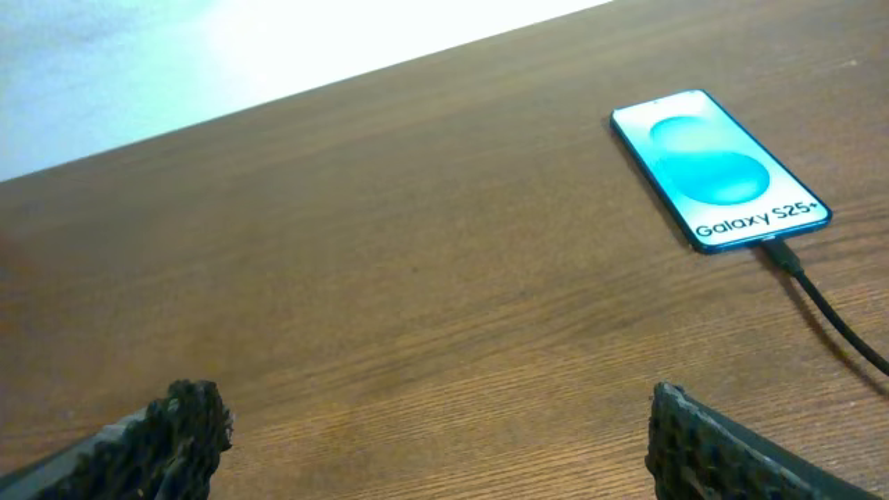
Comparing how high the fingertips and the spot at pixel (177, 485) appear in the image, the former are higher.
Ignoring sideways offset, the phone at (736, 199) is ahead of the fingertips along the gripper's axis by 19.3 centimeters.
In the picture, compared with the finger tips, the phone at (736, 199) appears higher.
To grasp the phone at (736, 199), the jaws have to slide right.
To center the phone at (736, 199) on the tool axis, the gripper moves 18.1 centimeters right and 2.1 centimeters down.
